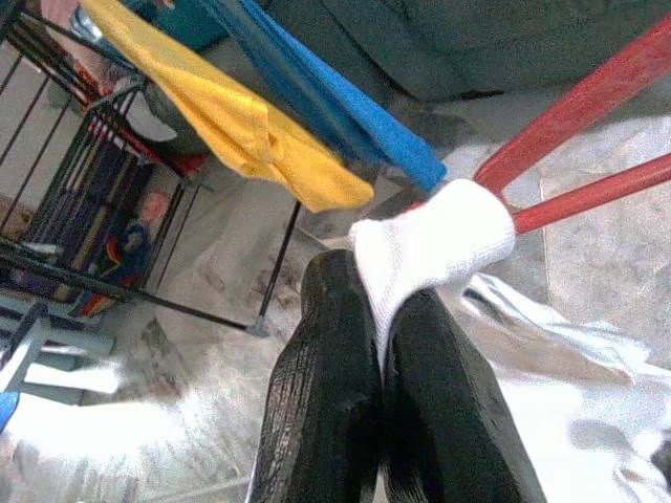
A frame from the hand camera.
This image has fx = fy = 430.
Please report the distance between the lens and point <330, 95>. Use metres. 0.694 m or so.
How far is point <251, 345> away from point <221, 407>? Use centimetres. Around 17.4 cm.
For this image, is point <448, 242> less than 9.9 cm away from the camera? yes
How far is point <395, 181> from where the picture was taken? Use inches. It's 41.8 in away.
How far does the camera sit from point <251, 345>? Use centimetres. Around 113.5 cm.
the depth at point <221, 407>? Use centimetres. Looks like 110.8 cm.
